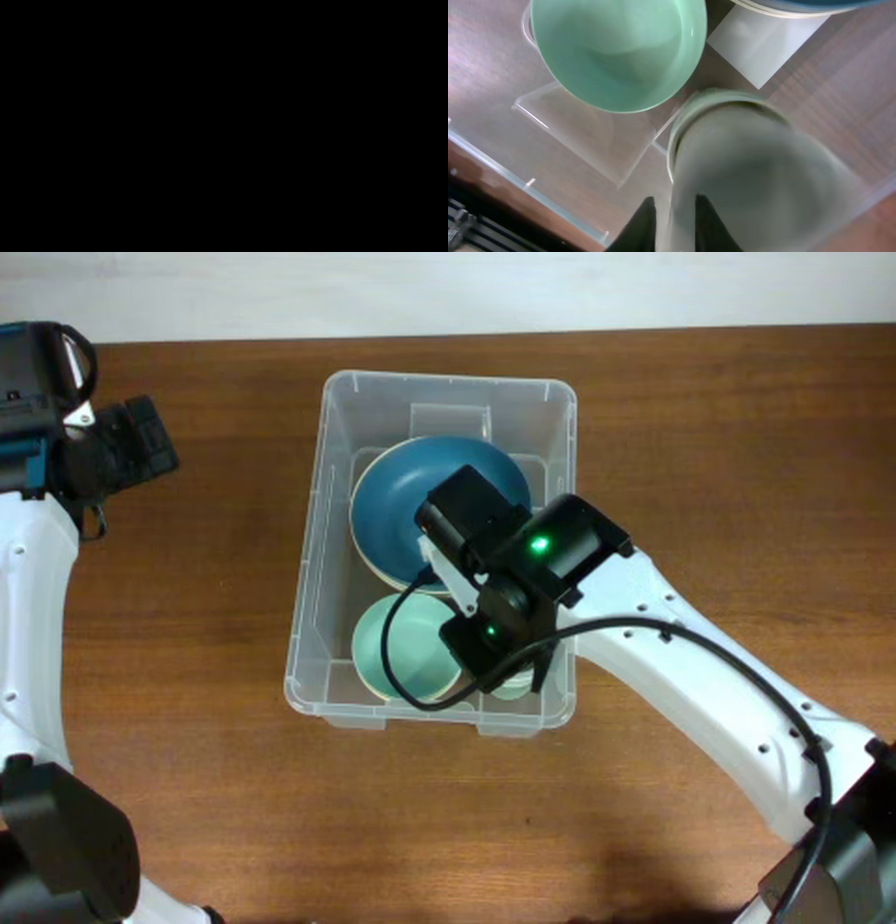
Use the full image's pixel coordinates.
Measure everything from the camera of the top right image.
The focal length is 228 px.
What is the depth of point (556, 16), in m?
0.17
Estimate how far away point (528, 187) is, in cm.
28.4
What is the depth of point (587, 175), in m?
0.27
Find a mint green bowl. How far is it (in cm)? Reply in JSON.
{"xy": [616, 52], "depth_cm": 20.1}
